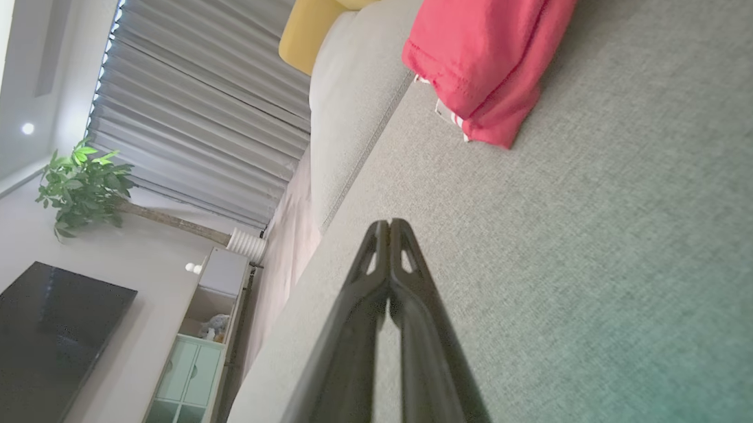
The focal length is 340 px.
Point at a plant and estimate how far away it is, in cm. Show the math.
Pixel: (88, 185)
Opposite edges: (70, 237), (96, 157)
Size in pixels = √((96 - 70)² + (237 - 157)²) = 84 px
Physical size ≈ 72.7 cm
Depth = focal length × physical size / size in pixels = 340 × 72.7 / 84 = 294.3 cm
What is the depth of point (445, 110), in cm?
25.7
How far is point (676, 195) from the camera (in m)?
0.11
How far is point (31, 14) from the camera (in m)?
2.40
